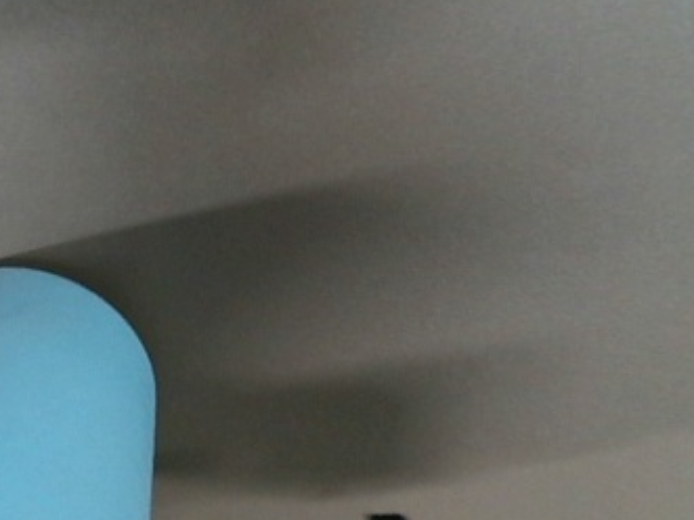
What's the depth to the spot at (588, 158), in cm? 16.3 cm.
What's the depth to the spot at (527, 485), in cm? 19.9 cm.
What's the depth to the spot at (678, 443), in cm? 19.5 cm.
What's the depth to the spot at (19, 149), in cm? 15.5 cm.
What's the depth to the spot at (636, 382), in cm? 18.7 cm.
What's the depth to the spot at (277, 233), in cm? 16.7 cm.
